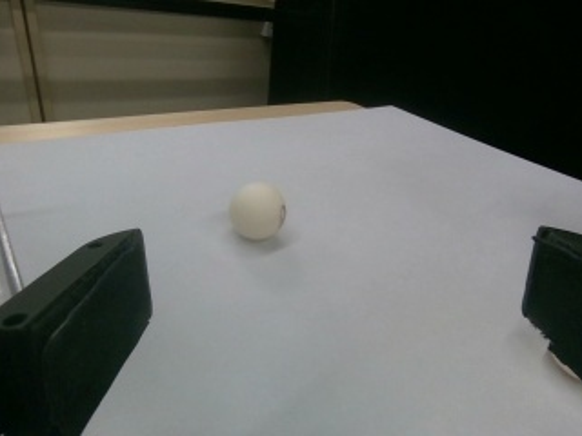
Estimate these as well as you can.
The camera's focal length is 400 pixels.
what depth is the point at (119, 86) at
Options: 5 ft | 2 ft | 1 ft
5 ft
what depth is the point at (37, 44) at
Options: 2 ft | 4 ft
4 ft
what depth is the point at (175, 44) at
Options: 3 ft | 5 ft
5 ft
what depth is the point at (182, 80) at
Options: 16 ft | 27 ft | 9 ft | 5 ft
5 ft
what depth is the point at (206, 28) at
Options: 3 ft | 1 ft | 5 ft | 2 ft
5 ft
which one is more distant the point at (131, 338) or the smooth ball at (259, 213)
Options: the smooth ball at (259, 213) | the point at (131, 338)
the smooth ball at (259, 213)
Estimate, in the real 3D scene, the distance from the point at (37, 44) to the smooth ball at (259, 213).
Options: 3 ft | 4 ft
4 ft
